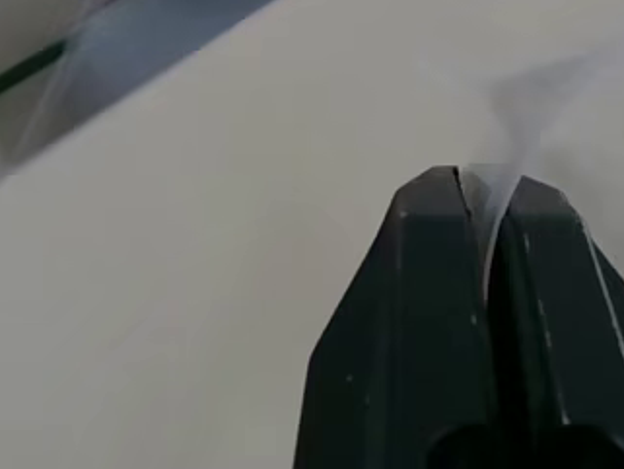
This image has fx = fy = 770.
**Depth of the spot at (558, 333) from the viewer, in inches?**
2.5in

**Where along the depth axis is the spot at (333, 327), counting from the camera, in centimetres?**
7.0cm

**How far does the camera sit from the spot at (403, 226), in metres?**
0.075m

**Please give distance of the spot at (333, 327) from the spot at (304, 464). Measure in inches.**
0.5in

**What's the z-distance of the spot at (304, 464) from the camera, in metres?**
0.062m

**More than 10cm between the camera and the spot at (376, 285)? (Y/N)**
N

